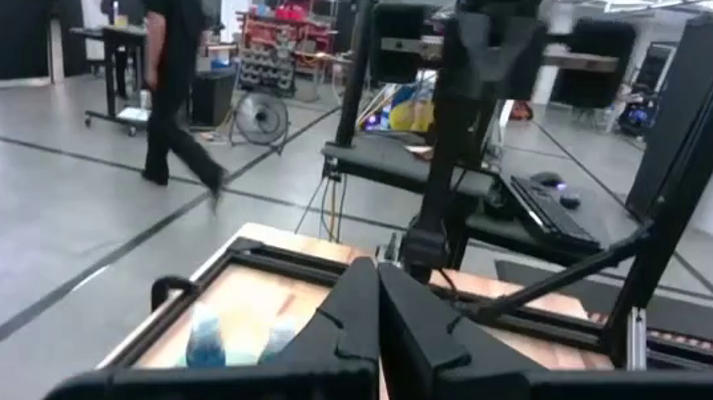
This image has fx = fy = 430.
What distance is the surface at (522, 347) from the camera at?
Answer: It's roughly 753 millimetres from the lens.
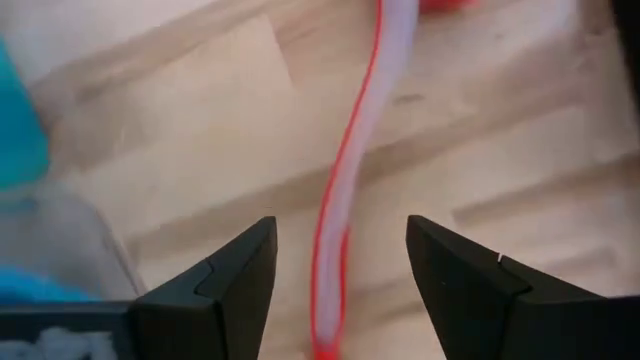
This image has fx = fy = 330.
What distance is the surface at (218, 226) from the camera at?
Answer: It's roughly 190 millimetres from the lens.
